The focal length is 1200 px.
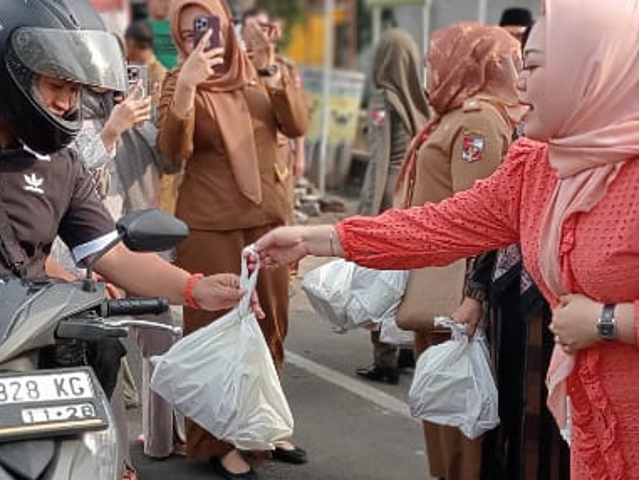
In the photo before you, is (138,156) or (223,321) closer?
(223,321)

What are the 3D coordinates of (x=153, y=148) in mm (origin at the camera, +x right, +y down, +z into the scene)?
(-753, -414, 5429)

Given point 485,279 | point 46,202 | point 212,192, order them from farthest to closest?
point 212,192, point 485,279, point 46,202

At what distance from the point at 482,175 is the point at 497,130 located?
0.17 meters

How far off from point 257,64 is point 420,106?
1.76m

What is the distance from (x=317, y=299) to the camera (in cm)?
577

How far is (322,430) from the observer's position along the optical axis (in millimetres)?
5750

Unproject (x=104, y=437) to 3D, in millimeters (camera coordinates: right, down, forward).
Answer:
(-394, 362, 2182)

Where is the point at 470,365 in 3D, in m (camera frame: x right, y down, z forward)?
(0.49, 0.41, 3.92)

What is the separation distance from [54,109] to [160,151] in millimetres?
2666

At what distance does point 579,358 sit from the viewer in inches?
99.1

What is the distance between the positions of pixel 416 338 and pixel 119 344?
242 cm

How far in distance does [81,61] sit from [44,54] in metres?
0.08

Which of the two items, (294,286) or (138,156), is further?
(294,286)

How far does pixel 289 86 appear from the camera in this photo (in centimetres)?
531

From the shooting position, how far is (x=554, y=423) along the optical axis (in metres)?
3.63

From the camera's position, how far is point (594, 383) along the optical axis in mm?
2491

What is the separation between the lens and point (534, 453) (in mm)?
3665

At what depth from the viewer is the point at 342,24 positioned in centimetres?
2131

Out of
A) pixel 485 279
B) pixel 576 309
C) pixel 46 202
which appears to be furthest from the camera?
pixel 485 279

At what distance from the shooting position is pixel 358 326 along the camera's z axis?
568cm

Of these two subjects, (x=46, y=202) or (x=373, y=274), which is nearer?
(x=46, y=202)

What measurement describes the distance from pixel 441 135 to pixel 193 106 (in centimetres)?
117
